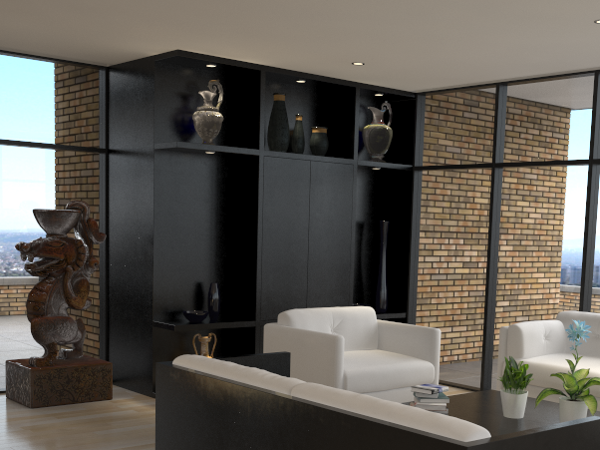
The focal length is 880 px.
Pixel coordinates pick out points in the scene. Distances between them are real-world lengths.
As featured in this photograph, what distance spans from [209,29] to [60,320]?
2508 millimetres

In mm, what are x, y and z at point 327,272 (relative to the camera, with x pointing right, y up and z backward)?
(246, -430, -7886)

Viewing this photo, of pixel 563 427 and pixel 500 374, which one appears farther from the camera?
pixel 500 374

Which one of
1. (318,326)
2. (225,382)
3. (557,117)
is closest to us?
(225,382)

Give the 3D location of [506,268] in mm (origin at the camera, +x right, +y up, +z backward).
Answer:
(1817, -382, -7657)

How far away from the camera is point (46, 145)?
24.6 ft

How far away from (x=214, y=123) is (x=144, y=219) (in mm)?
970

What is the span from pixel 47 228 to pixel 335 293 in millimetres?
2531

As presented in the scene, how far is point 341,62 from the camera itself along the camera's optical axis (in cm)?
716

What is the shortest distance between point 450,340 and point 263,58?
3.08 m

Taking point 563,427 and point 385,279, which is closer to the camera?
point 563,427

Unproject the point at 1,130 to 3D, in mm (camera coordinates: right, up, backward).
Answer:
(-2378, 737, -7335)

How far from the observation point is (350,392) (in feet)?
11.2

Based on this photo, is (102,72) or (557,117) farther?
(102,72)

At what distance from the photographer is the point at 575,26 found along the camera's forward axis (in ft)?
18.4

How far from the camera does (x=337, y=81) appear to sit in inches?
312

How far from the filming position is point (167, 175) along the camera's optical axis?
7284 mm

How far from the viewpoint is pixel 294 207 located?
7.65 m

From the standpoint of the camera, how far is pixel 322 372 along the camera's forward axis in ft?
18.8

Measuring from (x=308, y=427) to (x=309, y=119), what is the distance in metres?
5.08

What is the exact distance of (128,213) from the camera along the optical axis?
24.7 feet

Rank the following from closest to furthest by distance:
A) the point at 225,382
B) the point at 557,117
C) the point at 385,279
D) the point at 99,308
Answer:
the point at 225,382, the point at 557,117, the point at 99,308, the point at 385,279

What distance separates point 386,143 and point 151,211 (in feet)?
7.84
